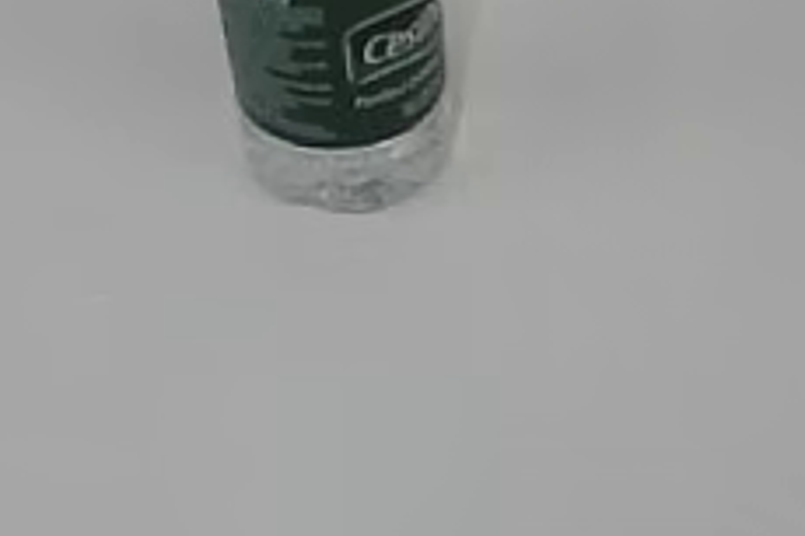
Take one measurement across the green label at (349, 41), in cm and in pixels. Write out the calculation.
Physical span ≈ 5.6 cm
Opposite edges: (228, 51), (441, 34)
Span in pixels = √((441 − 228)² + (51 − 34)²) = 214 px
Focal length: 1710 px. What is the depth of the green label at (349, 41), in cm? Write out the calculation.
Distance from the camera = focal length × physical span / span in pixels = 1710 × 5.6 / 214 = 44.7 cm
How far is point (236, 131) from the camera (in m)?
0.50
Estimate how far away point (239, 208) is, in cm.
48.3
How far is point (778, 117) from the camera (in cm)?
50.5
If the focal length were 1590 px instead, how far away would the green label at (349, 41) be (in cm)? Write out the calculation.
Distance from the camera = focal length × physical span / span in pixels = 1590 × 5.6 / 214 = 41.6 cm
